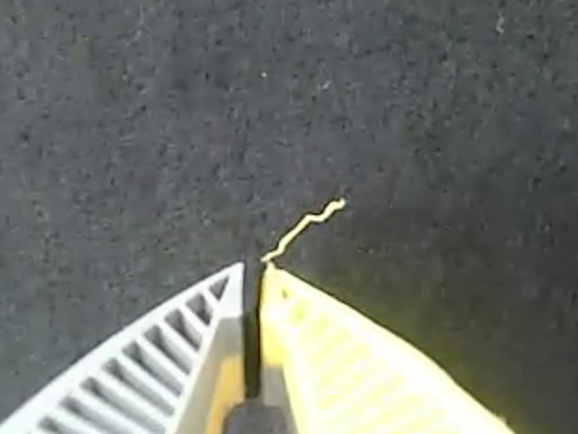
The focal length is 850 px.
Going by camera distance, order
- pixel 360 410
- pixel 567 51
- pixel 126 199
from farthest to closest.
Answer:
1. pixel 126 199
2. pixel 567 51
3. pixel 360 410

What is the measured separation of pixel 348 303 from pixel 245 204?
0.025 metres

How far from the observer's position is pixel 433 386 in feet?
0.335

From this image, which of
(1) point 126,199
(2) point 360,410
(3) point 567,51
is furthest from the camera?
(1) point 126,199

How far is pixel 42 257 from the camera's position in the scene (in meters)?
0.164

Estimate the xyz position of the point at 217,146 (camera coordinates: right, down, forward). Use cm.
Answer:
(-1.3, -1.3, 15.5)

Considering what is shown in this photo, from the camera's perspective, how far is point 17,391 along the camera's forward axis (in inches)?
6.45

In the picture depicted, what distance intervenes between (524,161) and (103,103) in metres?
0.078

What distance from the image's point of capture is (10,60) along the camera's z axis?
6.61 inches

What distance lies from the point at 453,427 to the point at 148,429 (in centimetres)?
3.3

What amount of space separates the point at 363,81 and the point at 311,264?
0.033 meters

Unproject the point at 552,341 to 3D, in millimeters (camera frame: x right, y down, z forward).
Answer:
(42, 20, 138)

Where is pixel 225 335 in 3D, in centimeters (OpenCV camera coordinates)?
(-0.9, 1.6, 11.6)

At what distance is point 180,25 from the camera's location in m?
0.158

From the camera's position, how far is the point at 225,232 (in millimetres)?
154

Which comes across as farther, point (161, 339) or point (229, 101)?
point (229, 101)

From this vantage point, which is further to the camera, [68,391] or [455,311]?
[455,311]

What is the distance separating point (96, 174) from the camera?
161mm

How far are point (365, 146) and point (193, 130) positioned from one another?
3.3 centimetres

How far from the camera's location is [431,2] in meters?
0.145

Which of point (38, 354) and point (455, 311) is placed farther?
point (38, 354)

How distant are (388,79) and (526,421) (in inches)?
2.38

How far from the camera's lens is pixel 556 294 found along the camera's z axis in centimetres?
13.8
